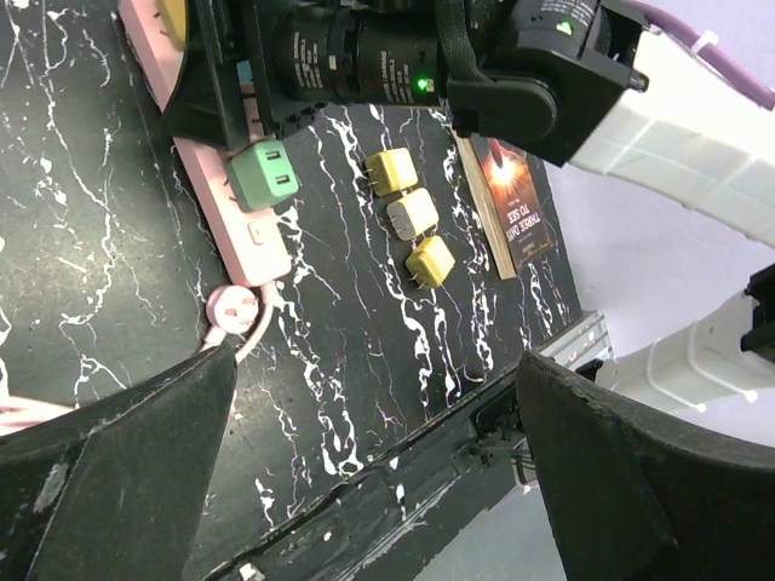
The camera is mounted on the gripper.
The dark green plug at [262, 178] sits 21.7 cm from the gripper's fingertips.
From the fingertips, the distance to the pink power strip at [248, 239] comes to 24.2 cm.
